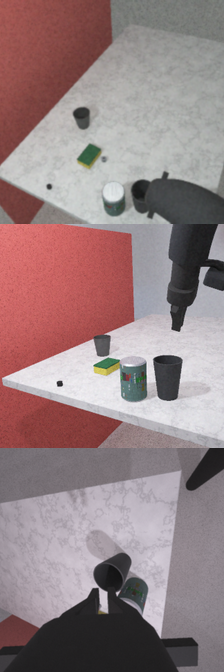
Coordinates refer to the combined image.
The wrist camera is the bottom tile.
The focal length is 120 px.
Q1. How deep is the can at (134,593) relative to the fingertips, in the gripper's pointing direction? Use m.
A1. 0.135 m along the approach axis.

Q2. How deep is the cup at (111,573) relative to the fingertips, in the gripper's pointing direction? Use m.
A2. 0.188 m along the approach axis.

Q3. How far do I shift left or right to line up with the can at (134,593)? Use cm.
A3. It comes to 7.1 cm to the right.

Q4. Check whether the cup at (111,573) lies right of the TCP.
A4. yes

